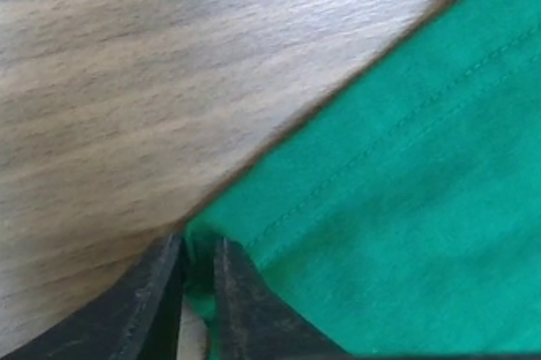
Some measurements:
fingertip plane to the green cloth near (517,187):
1.6 cm
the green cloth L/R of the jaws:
right
